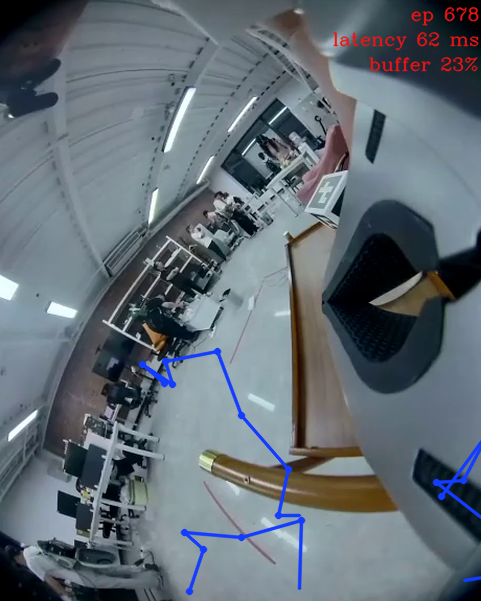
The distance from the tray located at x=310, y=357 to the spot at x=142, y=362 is 15.4 feet.
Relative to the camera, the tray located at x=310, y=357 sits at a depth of 0.9 feet.
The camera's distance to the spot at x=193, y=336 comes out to 9.7 feet.
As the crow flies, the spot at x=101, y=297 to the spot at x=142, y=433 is 11.7 feet.
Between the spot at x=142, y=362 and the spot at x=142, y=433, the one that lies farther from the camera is the spot at x=142, y=362.
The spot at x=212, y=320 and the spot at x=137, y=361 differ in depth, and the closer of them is the spot at x=212, y=320.
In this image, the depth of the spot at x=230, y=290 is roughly 7.3 feet.
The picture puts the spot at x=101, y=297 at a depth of 11.5 feet.
